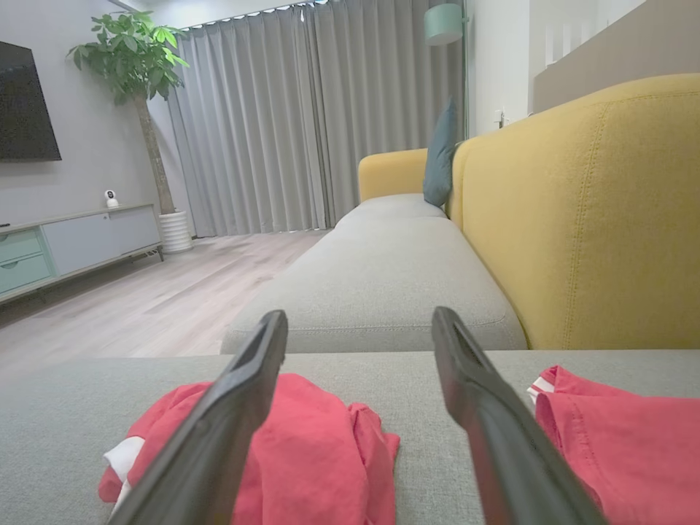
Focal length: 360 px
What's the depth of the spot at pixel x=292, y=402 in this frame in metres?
Around 0.23 m.

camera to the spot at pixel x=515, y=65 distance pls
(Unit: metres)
Around 1.77 m.

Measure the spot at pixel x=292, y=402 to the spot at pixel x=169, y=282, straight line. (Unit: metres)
Around 2.46 m.

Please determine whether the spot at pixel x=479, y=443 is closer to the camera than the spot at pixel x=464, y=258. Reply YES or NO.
YES.

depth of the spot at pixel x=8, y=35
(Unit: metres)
Around 2.29 m.

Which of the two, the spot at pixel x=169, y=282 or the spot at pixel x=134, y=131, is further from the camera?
The spot at pixel x=134, y=131.

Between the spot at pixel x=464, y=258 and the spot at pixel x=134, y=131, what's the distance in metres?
Around 3.51 m.

